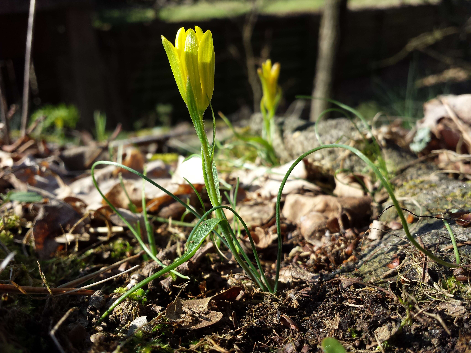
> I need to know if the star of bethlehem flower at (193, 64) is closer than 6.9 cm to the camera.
nope
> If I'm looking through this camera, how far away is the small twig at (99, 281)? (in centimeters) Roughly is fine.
11 cm from the camera.
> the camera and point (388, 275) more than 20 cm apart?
nope
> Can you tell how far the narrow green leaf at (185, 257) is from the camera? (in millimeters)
Estimated at 79 mm.
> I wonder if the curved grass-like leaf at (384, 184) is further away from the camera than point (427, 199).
nope
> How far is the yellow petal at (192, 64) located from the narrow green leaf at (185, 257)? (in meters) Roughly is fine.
Best guess: 0.04 m.
